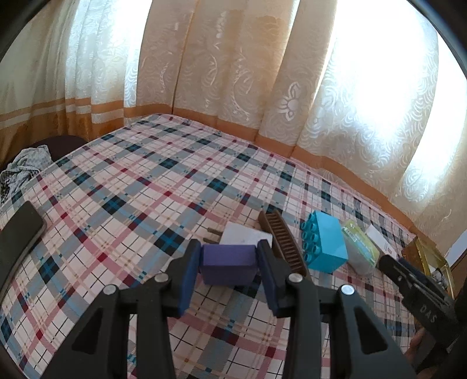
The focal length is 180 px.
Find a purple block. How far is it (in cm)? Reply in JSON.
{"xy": [226, 265], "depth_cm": 10.1}
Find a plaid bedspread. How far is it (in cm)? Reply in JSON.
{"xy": [122, 205], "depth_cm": 17.5}
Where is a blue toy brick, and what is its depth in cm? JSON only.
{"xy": [325, 254], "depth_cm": 15.0}
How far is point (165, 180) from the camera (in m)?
0.224
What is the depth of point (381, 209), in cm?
31.9
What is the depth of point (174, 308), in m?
0.060
